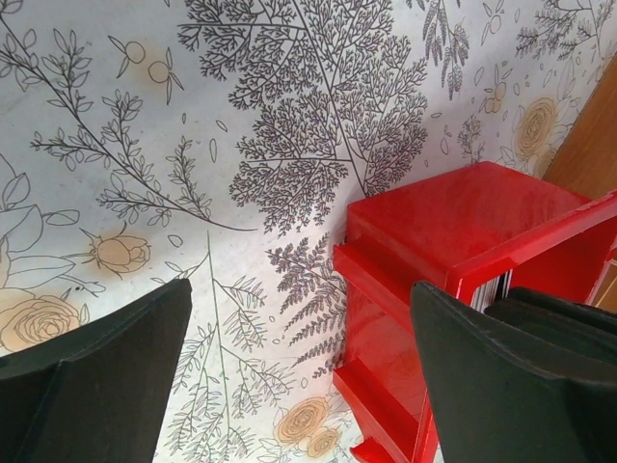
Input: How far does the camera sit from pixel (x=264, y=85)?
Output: 15.6 centimeters
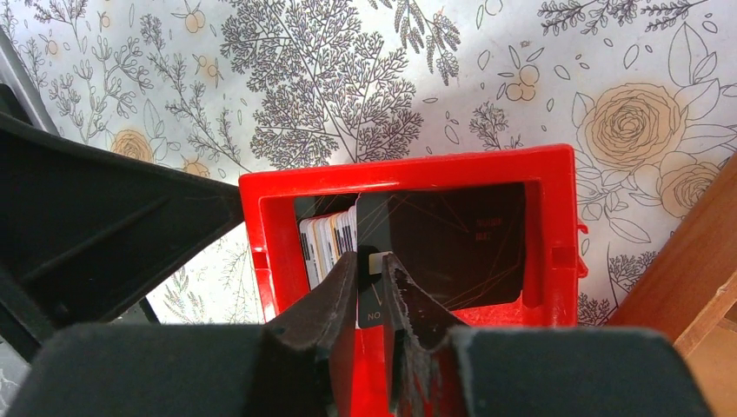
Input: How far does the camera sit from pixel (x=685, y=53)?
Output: 15.8 centimeters
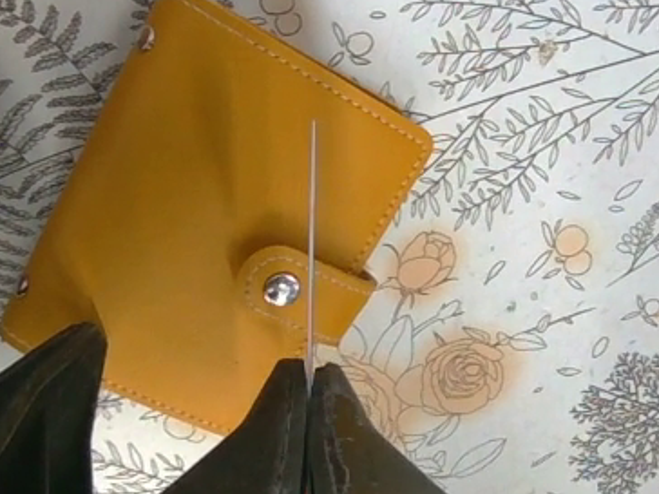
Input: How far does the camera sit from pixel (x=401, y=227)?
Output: 22.6 centimeters
